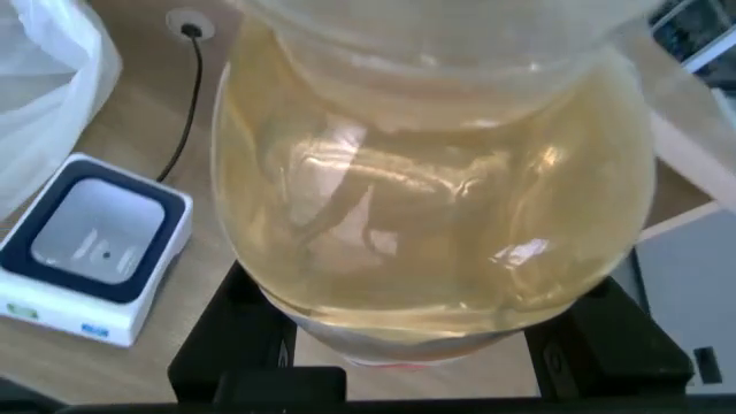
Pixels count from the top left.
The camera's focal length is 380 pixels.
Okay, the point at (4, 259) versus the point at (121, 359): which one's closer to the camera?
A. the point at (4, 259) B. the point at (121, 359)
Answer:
A.
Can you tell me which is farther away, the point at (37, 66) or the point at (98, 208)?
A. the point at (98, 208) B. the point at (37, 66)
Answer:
B.
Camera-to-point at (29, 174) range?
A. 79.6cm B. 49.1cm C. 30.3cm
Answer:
C.
